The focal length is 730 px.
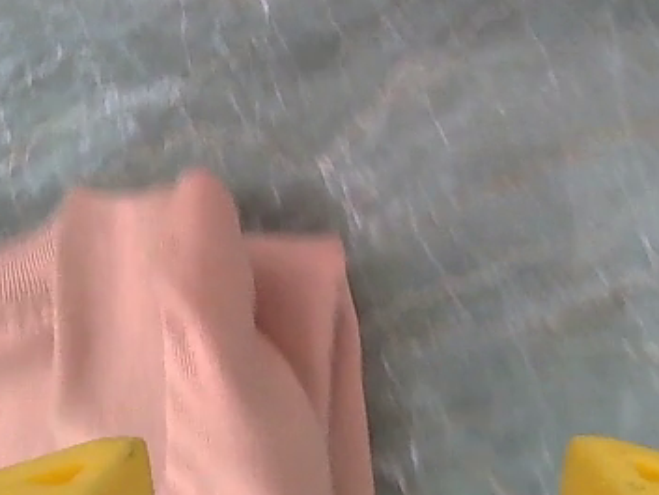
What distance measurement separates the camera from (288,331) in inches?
6.76

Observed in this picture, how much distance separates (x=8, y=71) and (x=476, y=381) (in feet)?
0.473

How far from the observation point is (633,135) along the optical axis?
0.517ft

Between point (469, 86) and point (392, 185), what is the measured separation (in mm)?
29

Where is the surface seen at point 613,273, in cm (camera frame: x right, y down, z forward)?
(6.3, 0.6, 16.1)

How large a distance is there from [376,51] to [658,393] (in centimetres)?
10.0

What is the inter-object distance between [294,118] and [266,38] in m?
0.021

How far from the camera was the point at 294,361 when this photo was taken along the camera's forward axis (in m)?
0.170

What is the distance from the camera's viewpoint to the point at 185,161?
0.601 feet

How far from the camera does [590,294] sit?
0.533 feet

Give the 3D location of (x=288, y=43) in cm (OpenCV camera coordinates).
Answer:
(-1.0, -4.9, 17.4)

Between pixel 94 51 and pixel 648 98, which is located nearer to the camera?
pixel 648 98

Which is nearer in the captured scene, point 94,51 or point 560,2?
point 560,2

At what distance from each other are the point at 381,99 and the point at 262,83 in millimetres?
30

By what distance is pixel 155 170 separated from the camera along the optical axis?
18.5cm

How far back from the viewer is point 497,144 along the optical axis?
165 mm

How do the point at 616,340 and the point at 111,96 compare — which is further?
the point at 111,96

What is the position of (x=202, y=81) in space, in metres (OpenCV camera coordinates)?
(-0.032, -0.041, 0.180)

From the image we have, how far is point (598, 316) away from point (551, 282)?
1.3cm

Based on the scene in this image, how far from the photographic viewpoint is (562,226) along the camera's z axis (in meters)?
0.163

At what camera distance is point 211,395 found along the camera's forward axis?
14.9cm
